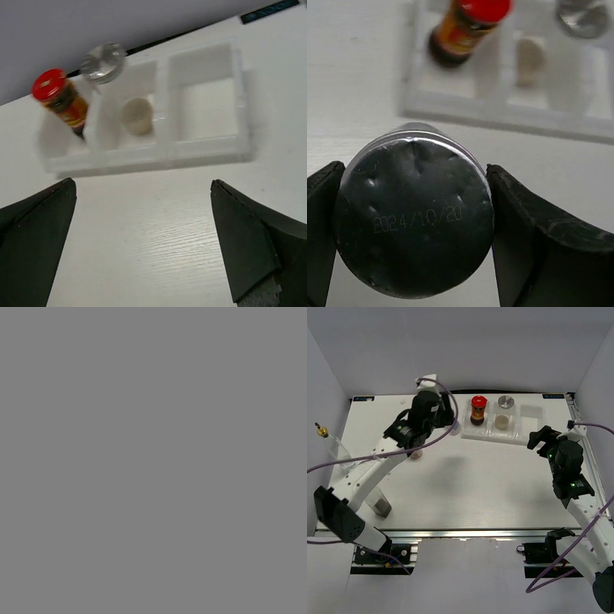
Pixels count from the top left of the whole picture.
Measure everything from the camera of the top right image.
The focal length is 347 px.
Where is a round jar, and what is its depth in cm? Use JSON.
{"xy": [413, 220], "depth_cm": 11.4}
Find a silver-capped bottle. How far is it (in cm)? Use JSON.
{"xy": [581, 10], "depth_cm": 38.9}
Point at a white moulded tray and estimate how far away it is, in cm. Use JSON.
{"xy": [576, 124], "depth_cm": 49.1}
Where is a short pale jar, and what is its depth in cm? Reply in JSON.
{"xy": [530, 61], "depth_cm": 50.4}
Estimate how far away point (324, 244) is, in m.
0.12
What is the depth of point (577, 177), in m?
0.52
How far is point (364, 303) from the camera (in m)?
0.39
